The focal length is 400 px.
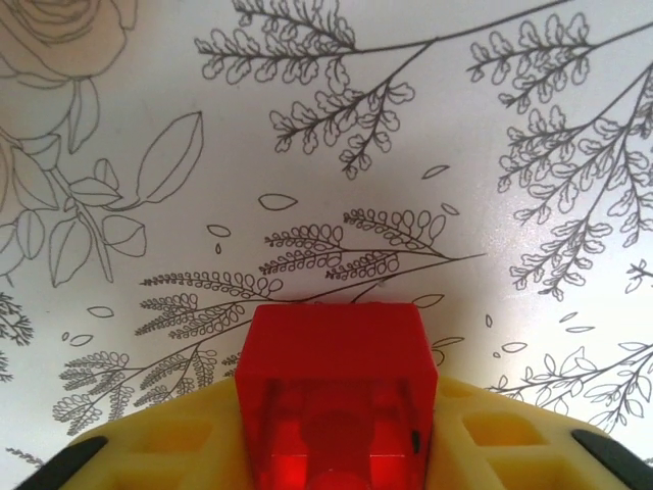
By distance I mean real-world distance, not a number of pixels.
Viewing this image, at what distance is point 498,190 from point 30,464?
5.51 inches

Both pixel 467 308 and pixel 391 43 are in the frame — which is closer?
pixel 391 43

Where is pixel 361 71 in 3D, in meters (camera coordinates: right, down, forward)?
(0.005, -0.028, 0.065)

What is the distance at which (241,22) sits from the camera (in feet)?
0.20

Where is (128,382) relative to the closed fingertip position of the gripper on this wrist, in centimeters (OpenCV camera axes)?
(-5.0, -0.2, 0.1)

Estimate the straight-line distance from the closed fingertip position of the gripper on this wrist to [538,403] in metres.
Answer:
0.05

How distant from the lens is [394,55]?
0.209 feet

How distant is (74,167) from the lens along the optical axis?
0.07 meters

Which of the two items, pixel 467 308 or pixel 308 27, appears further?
pixel 467 308

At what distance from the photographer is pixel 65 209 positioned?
7.6 cm

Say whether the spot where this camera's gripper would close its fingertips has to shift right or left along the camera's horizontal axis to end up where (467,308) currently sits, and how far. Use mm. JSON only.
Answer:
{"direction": "right", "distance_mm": 27}

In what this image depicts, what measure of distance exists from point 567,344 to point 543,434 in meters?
0.03

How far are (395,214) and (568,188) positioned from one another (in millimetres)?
32

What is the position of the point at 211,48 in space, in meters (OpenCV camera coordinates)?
(-0.019, -0.032, 0.064)

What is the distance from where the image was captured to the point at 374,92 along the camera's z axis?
6.6cm

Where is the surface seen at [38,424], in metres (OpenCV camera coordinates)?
(-0.075, 0.046, 0.102)

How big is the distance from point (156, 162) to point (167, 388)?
0.181 ft

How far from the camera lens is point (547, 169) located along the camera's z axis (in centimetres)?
7.1

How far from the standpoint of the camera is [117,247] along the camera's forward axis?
0.261 feet

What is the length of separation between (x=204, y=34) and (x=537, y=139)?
5.8 cm

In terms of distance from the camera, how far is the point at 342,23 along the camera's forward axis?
0.06m

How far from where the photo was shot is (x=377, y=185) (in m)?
0.07
